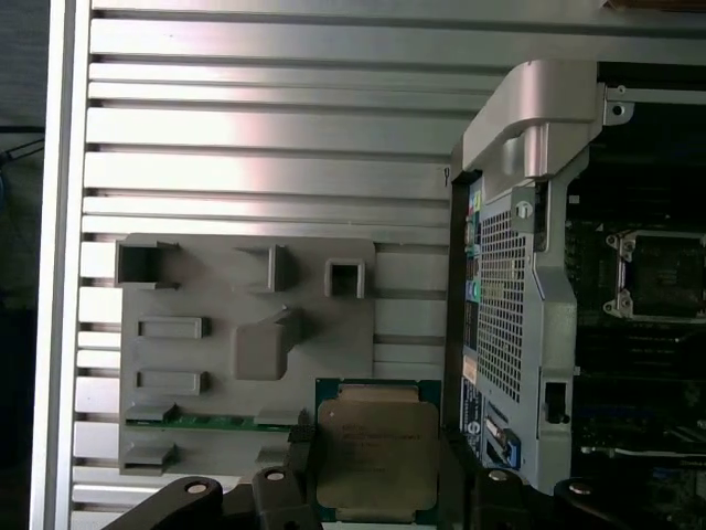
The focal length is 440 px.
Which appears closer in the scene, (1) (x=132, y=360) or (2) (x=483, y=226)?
(2) (x=483, y=226)

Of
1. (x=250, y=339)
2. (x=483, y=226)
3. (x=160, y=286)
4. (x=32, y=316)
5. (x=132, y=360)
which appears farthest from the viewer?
(x=32, y=316)

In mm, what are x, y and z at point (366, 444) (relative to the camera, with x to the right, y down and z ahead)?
(6, 61, 152)

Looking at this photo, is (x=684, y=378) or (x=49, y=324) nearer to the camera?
(x=684, y=378)

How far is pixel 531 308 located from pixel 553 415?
0.175ft

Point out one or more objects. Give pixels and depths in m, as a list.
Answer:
- cpu (376,448): 0.151 m
- green circuit strip (210,421): 0.363 m
- grey fixture plate (244,331): 0.238 m

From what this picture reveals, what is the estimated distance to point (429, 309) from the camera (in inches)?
15.07

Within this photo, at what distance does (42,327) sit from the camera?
38.6 centimetres

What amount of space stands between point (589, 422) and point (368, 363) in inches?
7.00

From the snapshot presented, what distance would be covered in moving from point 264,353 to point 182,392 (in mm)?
170

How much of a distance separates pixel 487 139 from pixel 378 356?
0.665 feet

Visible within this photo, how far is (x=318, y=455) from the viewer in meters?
0.151

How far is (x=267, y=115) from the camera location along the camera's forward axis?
38.6 centimetres

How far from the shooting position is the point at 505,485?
4.15 inches

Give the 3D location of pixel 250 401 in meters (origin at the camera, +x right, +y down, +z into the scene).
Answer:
(-0.086, 0.113, 0.377)

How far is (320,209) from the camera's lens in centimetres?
38.5

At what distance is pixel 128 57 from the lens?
15.31 inches

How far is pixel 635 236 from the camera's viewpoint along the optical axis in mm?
358
